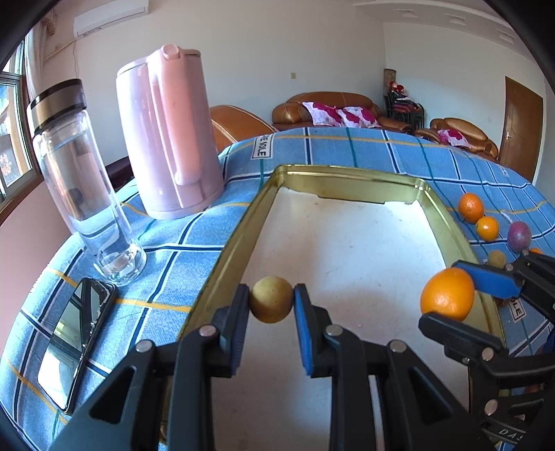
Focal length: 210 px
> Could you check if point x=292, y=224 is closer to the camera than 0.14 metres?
no
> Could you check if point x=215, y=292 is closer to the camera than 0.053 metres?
no
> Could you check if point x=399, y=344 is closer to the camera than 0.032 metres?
no
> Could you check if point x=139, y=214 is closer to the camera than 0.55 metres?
yes
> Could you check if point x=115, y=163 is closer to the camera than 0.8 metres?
no
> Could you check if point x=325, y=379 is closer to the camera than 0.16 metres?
yes
